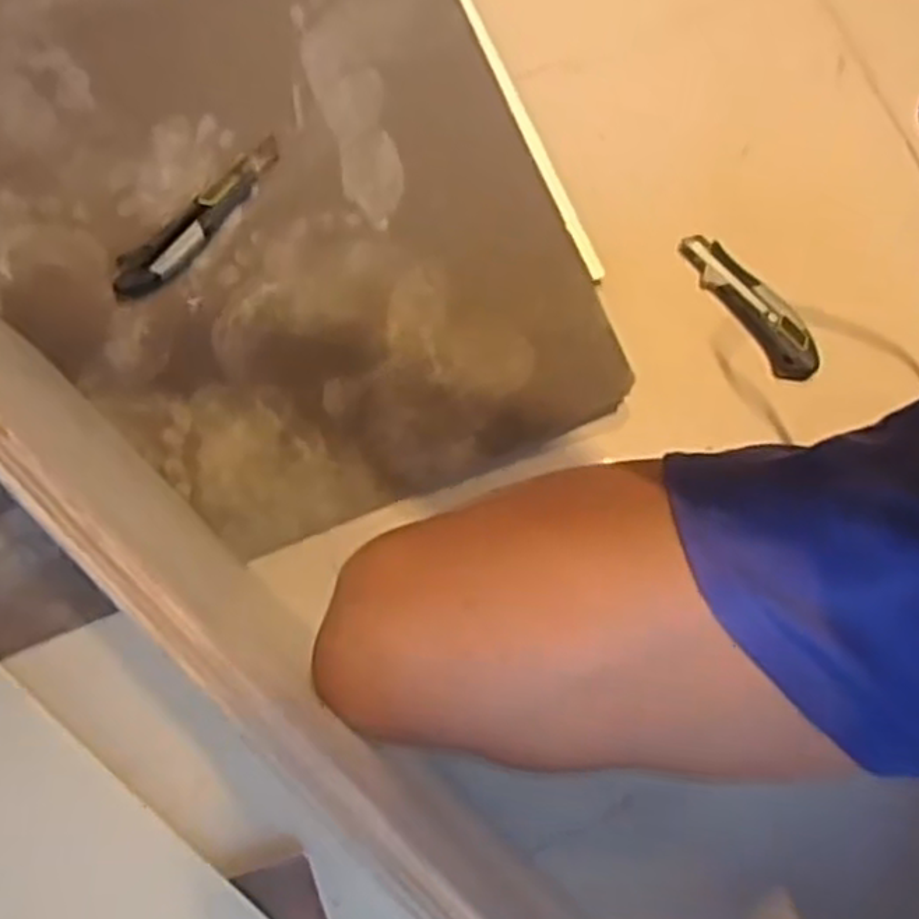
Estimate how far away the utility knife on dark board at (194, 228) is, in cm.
78.7
